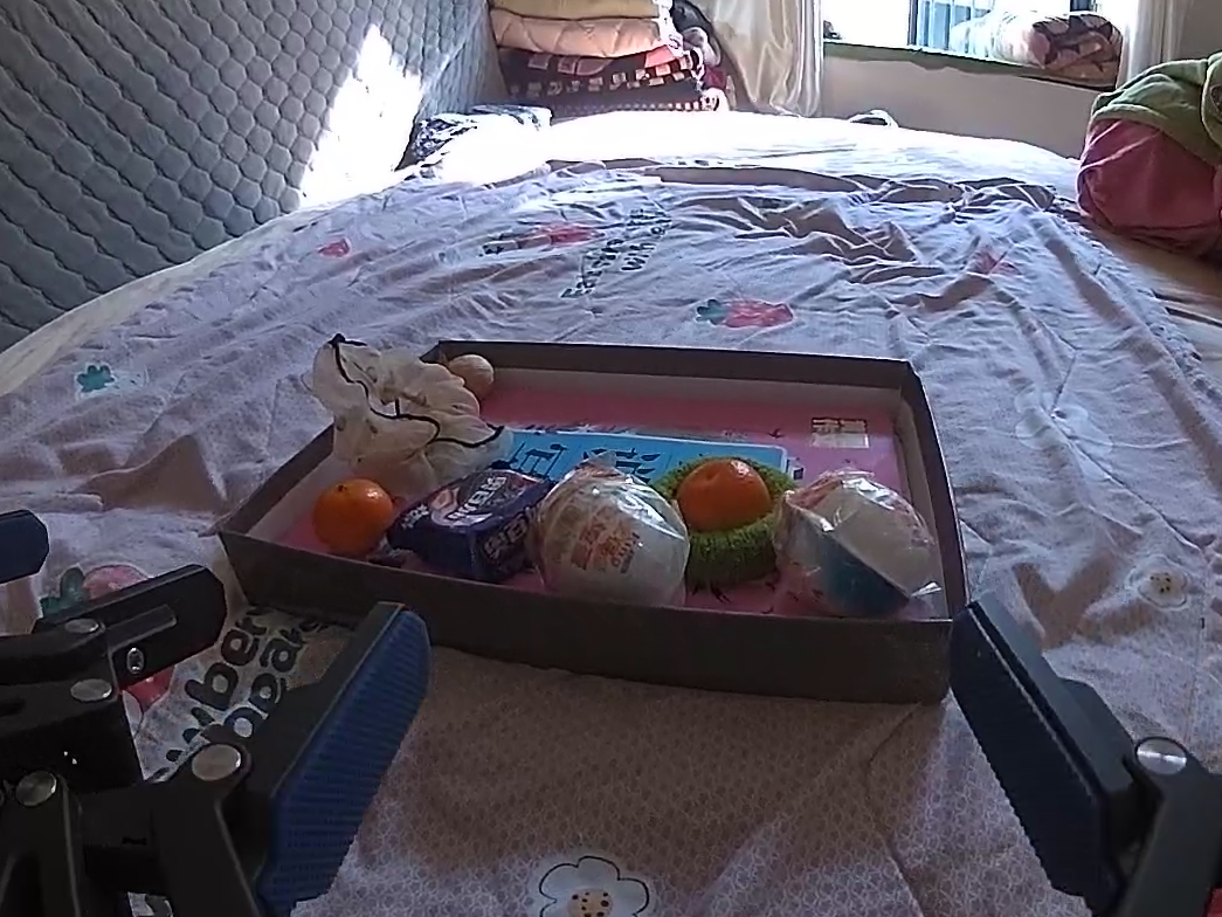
How far does the shallow dark-rimmed box lie from the point of view of this shot? Report lengths in inches. -> 9.1
How far is the matching snack at (606, 540) from me, looking through this camera? Report lengths in inches. -> 9.3
How wide must the gripper open to fit around the matching snack at (606, 540)? Report lengths in inches. -> 2.2
